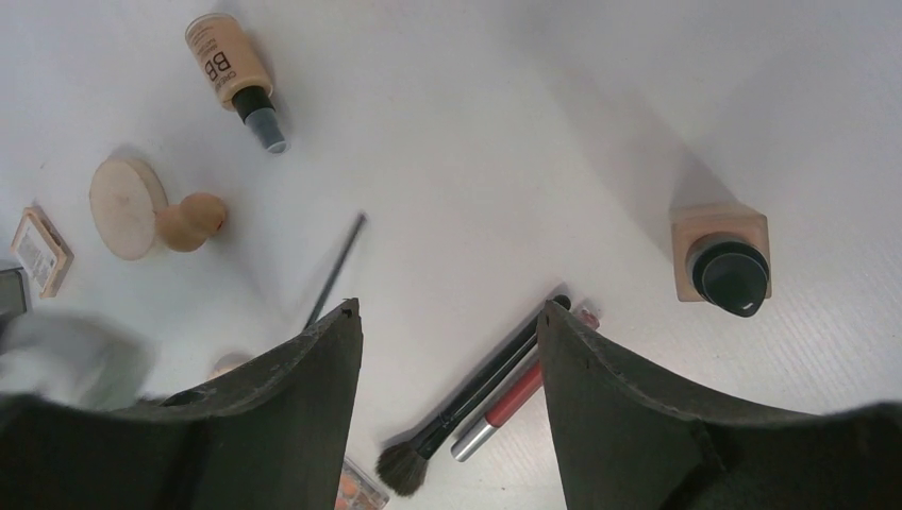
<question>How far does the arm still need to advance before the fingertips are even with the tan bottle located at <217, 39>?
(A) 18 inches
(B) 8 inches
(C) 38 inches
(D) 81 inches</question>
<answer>(B) 8 inches</answer>
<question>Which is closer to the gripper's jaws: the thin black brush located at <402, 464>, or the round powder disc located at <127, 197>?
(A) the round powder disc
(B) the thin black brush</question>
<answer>(B) the thin black brush</answer>
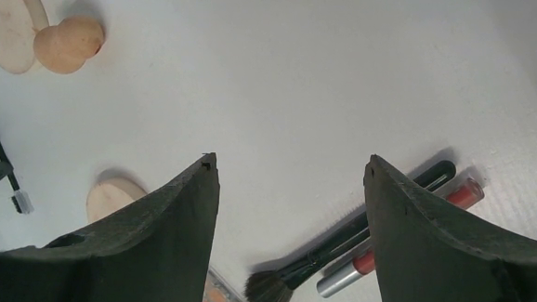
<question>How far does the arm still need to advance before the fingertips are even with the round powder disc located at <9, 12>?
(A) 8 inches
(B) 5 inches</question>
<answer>(A) 8 inches</answer>
